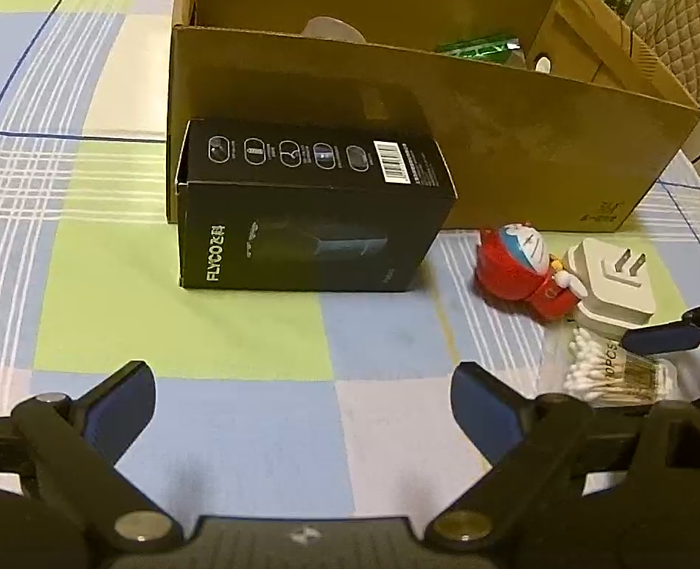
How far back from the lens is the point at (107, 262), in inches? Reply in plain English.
10.7 inches.
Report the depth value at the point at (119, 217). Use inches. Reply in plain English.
11.4 inches.
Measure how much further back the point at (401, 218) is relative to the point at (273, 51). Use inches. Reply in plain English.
Approximately 1.6 inches.
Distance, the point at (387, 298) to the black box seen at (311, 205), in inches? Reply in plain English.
It comes to 3.4 inches.
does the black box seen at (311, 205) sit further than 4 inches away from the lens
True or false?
true
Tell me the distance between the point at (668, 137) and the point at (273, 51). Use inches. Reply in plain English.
I get 10.5 inches.
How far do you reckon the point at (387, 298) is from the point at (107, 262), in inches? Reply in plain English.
About 6.1 inches apart.
